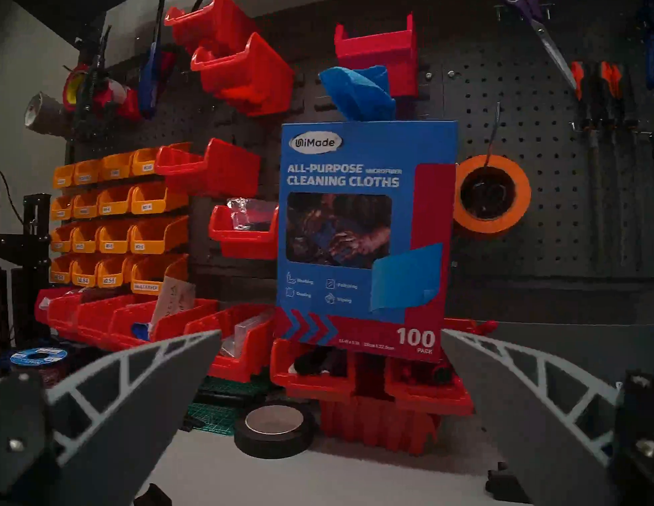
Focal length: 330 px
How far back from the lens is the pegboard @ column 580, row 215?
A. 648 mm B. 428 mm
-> B
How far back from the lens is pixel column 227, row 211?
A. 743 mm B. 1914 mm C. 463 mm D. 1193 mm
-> C
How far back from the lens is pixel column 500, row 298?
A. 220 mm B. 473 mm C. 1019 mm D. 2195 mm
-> B
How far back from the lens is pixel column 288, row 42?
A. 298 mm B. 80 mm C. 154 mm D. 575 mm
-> D
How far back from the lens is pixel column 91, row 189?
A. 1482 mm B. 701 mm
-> B
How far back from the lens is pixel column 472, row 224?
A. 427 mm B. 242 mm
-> A
